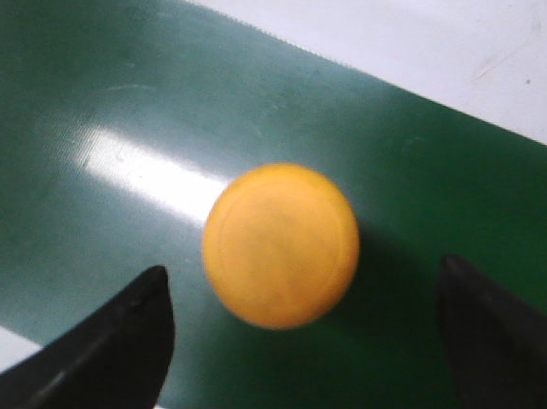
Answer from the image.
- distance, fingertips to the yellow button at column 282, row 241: 1.6 centimeters
